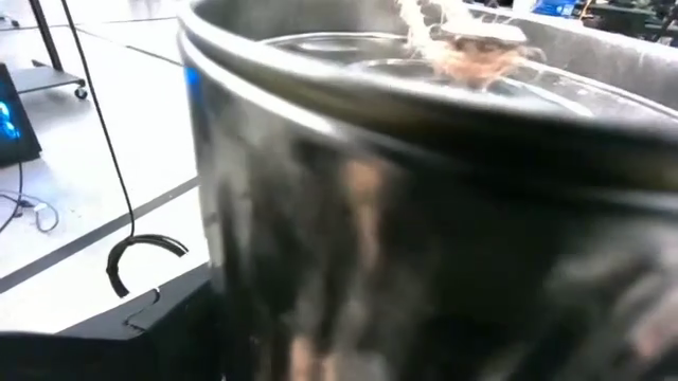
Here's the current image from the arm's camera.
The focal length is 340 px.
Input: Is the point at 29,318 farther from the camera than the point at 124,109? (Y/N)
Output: N.
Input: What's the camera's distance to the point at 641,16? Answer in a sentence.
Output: In camera coordinates, the point at 641,16 has a depth of 8.9 ft.
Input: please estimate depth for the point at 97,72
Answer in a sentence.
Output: The picture puts the point at 97,72 at a depth of 9.6 ft.
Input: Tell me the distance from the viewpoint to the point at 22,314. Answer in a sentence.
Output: In this image, the depth of the point at 22,314 is roughly 3.7 ft.
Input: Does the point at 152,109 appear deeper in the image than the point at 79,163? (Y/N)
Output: Y.
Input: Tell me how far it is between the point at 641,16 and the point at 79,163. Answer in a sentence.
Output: The point at 79,163 lies at a distance from the point at 641,16 of about 13.5 ft.
